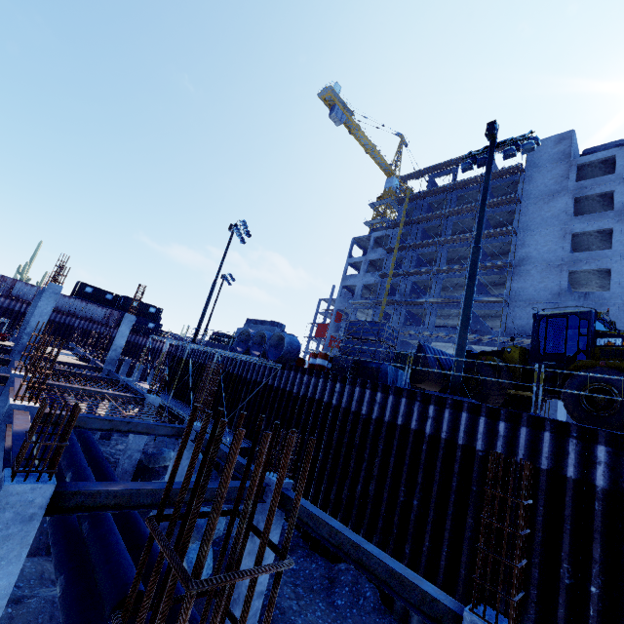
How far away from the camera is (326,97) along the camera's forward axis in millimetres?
54562

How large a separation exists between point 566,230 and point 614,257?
4850 mm

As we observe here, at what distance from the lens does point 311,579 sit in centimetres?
980

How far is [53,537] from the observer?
8.20 meters

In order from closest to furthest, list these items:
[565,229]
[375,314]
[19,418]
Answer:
[19,418], [565,229], [375,314]

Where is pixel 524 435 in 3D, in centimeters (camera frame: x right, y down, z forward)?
(555, 323, 816)

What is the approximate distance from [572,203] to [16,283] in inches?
2497

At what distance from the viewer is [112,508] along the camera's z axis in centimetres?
543

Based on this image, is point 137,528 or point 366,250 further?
point 366,250

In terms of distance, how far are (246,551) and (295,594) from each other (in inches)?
130

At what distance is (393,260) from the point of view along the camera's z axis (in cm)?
4109

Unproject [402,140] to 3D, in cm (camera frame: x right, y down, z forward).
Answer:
(2020, -3832, 6988)

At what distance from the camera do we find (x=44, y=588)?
8812mm

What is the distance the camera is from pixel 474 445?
29.3 feet

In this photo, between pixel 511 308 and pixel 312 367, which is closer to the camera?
pixel 312 367

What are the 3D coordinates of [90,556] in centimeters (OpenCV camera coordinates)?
(-502, 552, 705)

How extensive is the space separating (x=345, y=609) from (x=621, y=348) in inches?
449

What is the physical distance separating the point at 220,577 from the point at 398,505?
33.8 feet

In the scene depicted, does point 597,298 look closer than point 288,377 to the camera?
No

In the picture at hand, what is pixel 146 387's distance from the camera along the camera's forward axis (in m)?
24.3

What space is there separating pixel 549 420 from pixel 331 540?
615cm

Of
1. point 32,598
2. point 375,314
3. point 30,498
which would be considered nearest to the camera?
point 30,498

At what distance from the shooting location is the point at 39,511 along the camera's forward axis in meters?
4.60
